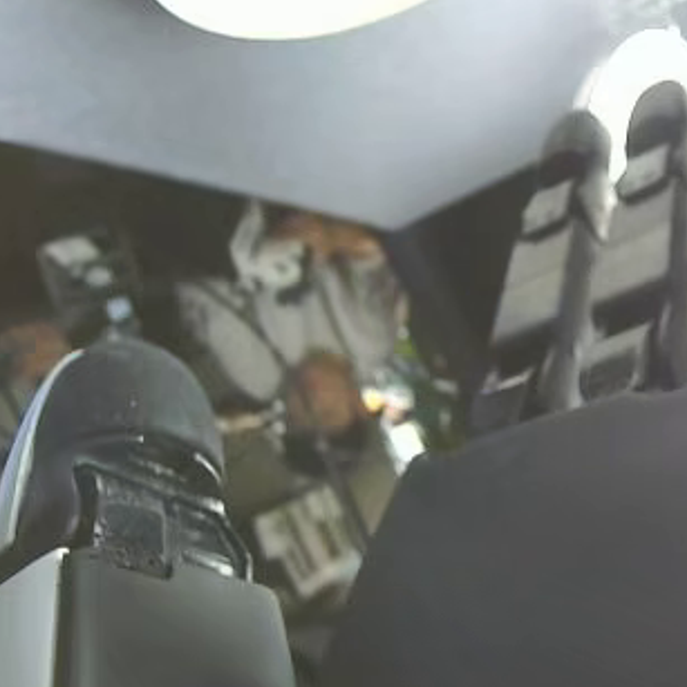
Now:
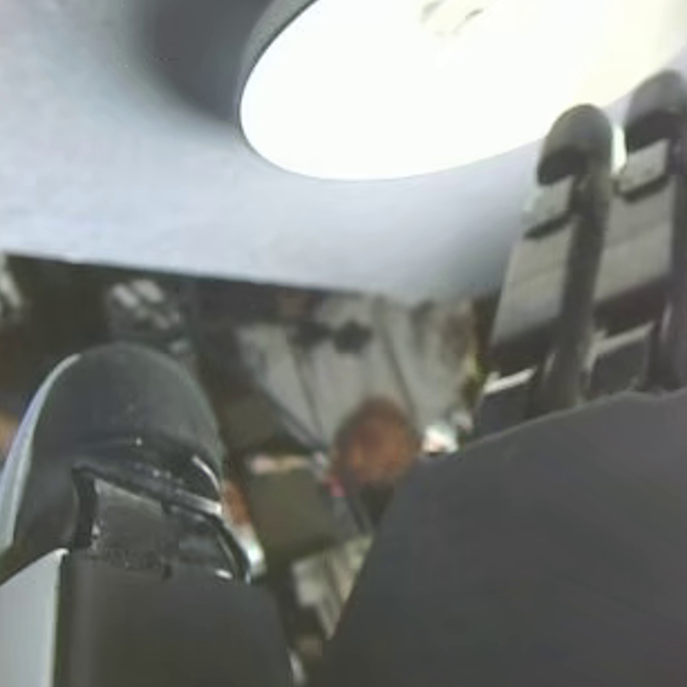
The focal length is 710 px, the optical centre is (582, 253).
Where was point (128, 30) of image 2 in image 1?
out of view
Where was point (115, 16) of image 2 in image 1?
out of view
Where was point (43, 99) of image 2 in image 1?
out of view
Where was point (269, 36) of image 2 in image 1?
out of view
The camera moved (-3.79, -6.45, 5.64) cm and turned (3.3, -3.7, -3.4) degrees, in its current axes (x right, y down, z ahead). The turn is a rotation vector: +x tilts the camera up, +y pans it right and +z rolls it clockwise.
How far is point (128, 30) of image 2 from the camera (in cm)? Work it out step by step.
In image 1: out of view, so can't triangulate
Estimated depth: about 21.4 cm
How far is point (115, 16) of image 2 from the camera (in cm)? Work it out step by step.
In image 1: out of view, so can't triangulate
Estimated depth: about 20.7 cm
